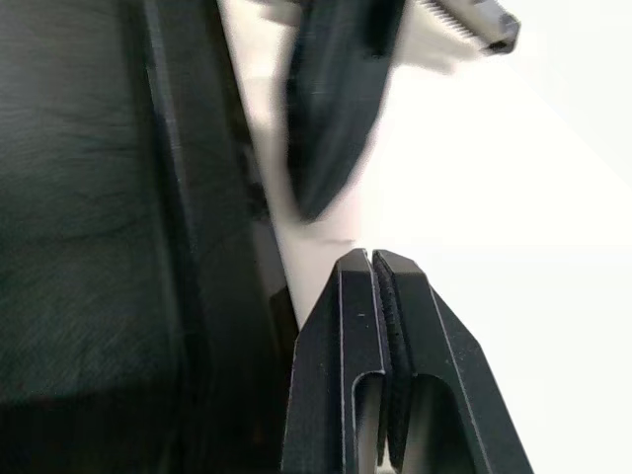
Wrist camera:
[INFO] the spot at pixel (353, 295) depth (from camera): 0.072 m
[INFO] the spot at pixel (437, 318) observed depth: 0.068 m
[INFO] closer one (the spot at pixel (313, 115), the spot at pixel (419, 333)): The spot at pixel (419, 333)
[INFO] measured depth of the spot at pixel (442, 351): 0.062 m
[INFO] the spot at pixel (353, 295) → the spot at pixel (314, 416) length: 0.024 m
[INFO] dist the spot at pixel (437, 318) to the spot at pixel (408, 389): 0.014 m
